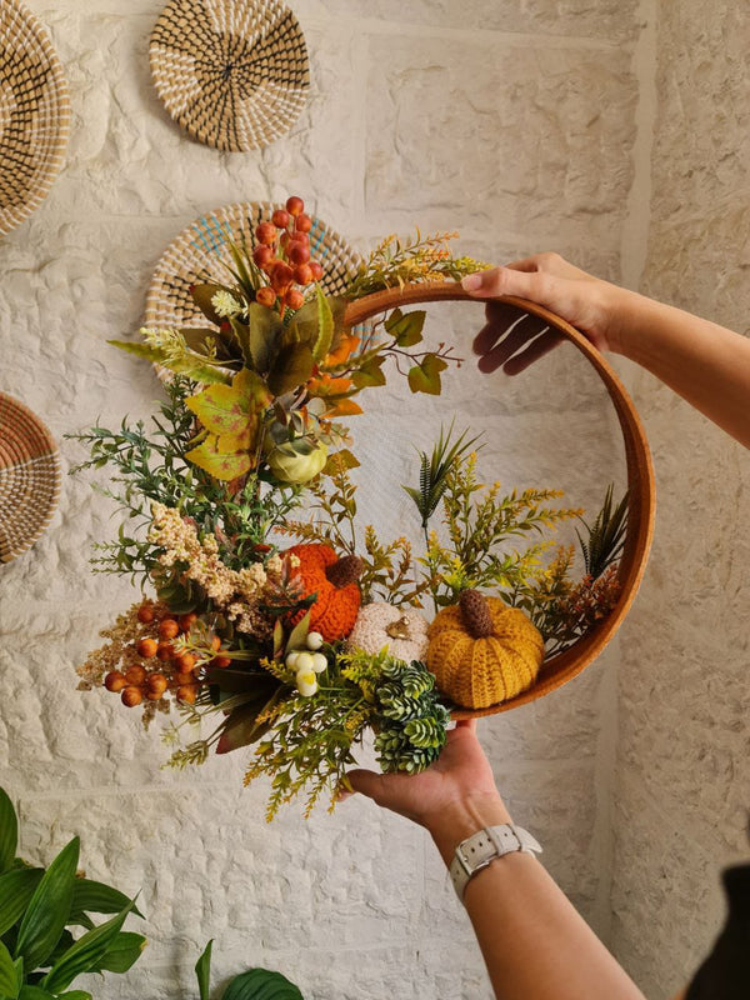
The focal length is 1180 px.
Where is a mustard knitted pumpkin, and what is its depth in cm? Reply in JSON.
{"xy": [483, 651], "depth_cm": 80.0}
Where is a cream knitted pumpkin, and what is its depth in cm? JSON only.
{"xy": [390, 631], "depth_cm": 81.6}
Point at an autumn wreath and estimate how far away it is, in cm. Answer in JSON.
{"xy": [301, 548], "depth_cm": 83.9}
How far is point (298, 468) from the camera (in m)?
0.781
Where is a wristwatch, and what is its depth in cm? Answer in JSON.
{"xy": [488, 851], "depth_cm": 79.3}
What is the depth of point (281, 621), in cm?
79.5
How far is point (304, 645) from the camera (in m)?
0.784
